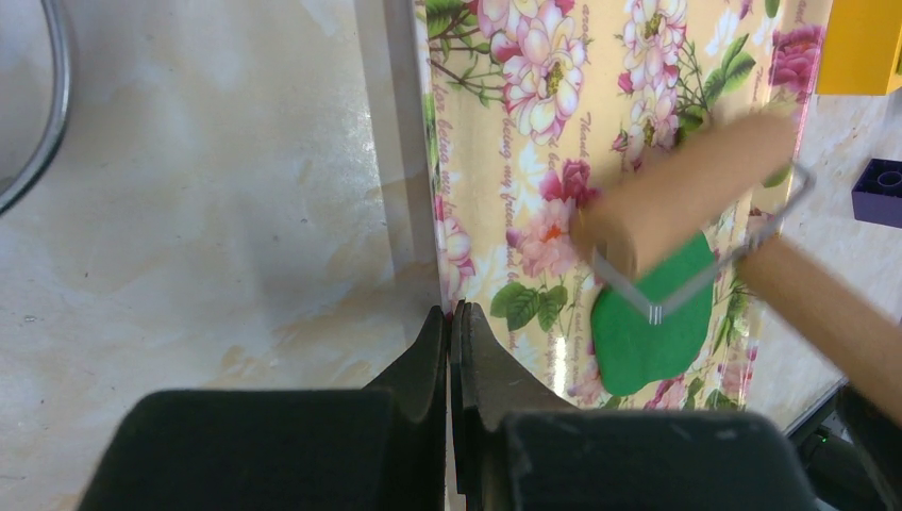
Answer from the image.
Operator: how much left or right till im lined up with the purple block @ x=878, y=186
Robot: 30.8 centimetres to the right, approximately.
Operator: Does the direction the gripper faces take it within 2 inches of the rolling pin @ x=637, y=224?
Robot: no
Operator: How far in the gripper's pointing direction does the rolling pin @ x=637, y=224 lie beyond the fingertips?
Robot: The rolling pin @ x=637, y=224 is 2.4 centimetres ahead.
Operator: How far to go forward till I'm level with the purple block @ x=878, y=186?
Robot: Around 17.3 centimetres forward.
